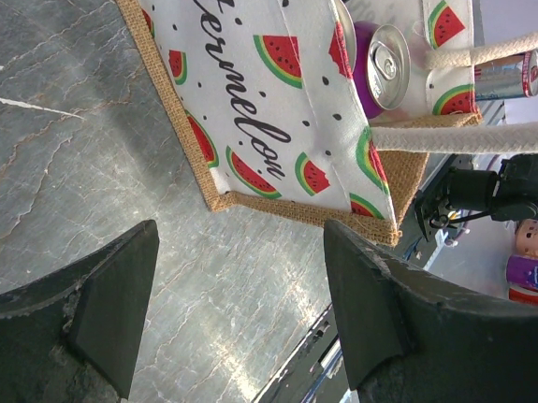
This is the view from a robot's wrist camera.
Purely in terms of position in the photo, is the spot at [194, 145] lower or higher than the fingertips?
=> In the photo, the spot at [194, 145] appears higher than the fingertips.
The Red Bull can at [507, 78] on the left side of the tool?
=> Nope.
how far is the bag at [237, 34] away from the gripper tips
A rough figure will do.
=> About 9 centimeters from the bag.
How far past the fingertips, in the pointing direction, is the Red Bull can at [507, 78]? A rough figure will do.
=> Around 27 centimeters to go.
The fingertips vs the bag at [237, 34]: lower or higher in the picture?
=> In the picture, the fingertips appear lower than the bag at [237, 34].
